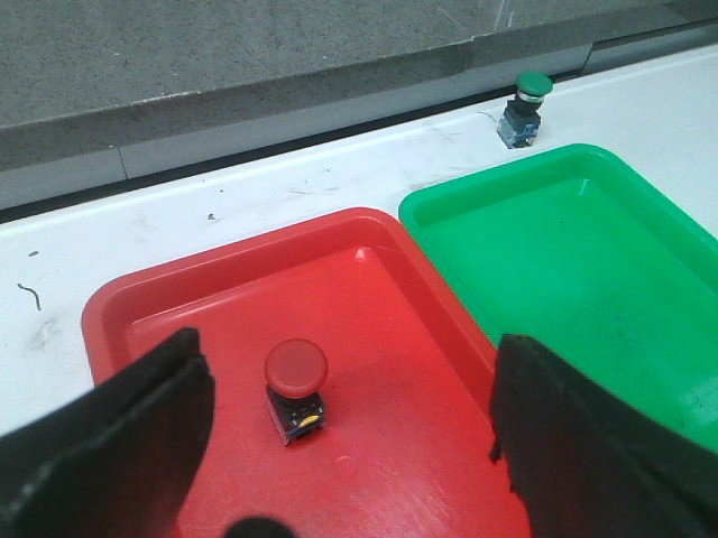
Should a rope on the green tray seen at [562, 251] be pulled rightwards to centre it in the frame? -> No.
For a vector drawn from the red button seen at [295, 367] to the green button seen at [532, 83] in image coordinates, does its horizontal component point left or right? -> Right.
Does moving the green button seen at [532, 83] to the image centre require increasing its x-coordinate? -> No.
